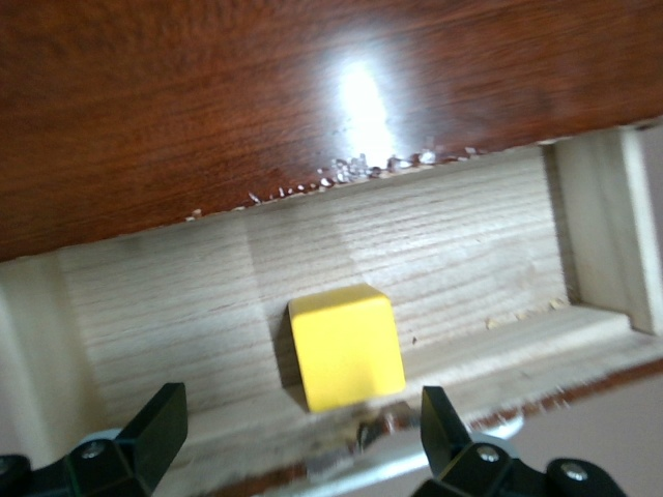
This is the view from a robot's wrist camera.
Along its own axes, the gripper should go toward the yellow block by 0.02 m right and 0.02 m up.
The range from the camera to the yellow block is 0.19 m.
